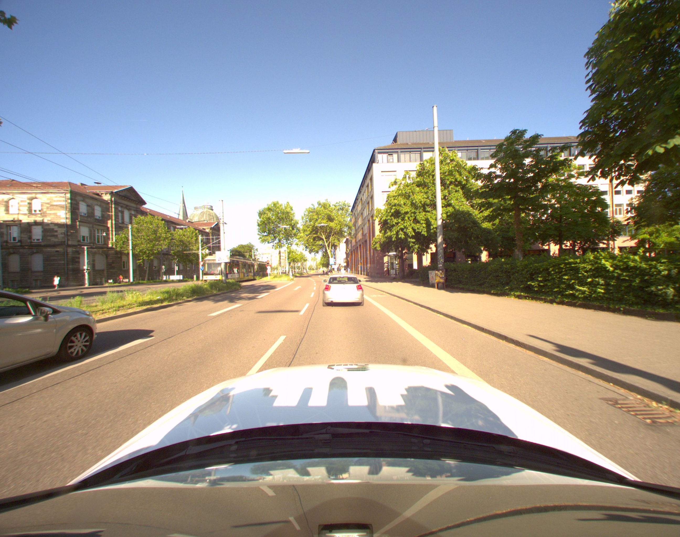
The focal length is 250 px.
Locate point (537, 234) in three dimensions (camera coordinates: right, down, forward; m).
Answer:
(17.27, -2.88, 22.82)

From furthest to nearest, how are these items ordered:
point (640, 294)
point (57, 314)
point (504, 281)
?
point (504, 281) → point (640, 294) → point (57, 314)

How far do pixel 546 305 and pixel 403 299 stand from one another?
19.5ft

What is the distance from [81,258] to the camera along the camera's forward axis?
140 ft

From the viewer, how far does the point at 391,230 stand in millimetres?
20328

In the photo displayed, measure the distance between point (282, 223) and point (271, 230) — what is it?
2243 millimetres

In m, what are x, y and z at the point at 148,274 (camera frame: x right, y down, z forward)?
(-44.52, 1.71, 57.85)

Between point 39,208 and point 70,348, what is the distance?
58.3 meters

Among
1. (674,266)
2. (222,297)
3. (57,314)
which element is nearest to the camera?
(57,314)

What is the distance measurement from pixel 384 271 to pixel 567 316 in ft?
137

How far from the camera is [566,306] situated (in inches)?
323

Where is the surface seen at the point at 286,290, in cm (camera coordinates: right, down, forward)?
(-451, 182, 1971)

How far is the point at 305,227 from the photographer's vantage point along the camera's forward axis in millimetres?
62561

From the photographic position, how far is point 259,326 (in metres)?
7.05

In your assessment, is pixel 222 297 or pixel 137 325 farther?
pixel 222 297

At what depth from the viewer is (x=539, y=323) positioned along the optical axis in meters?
6.20

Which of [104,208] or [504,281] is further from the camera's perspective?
[104,208]

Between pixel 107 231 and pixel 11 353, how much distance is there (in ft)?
195

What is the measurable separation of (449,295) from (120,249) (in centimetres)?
5467

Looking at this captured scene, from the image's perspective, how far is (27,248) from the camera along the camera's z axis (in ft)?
131

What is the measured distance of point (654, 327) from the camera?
5355 millimetres

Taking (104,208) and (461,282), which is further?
(104,208)

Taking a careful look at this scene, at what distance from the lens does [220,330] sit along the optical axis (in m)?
6.76
